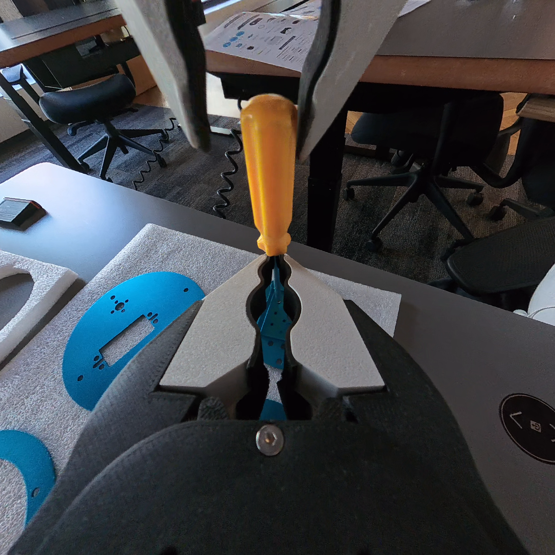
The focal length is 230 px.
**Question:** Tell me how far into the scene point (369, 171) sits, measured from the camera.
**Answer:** Depth: 4.7 feet.

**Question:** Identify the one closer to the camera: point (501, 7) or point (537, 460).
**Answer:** Point (537, 460) is in front.

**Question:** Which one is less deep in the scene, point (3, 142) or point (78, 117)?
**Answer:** Should be point (78, 117).

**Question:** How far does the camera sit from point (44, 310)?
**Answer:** 0.7 feet from the camera.

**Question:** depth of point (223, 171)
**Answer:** Somewhere near 5.3 feet.

